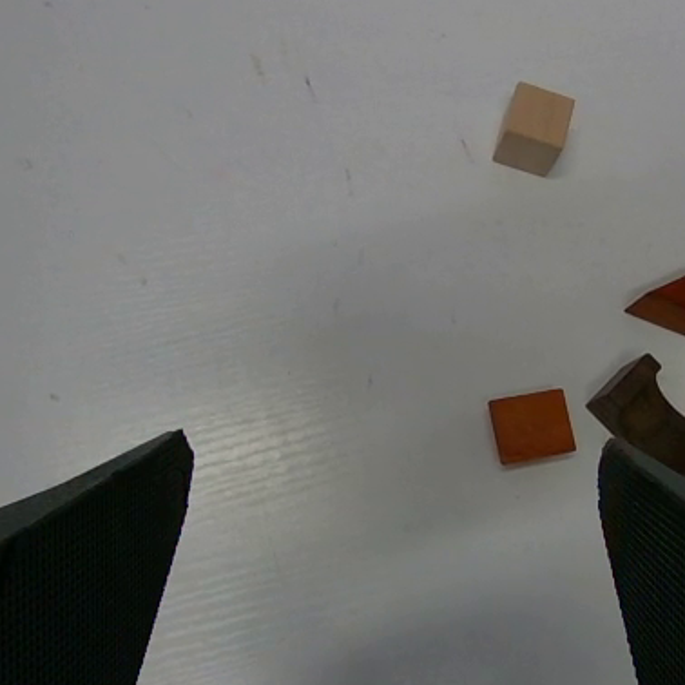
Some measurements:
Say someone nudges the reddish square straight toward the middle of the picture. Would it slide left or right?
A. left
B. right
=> A
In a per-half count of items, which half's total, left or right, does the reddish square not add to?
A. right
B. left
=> B
